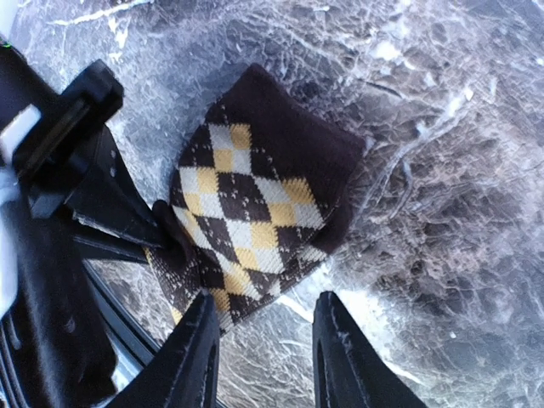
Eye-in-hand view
Estimate how far the brown sock at (259, 204) sits to the left or right of the gripper tips.
I'd say 0.4 cm to the left.

How far forward, along the gripper's axis, is the brown sock at (259, 204) from the tips of the jaws?
5.9 cm in the pointing direction.

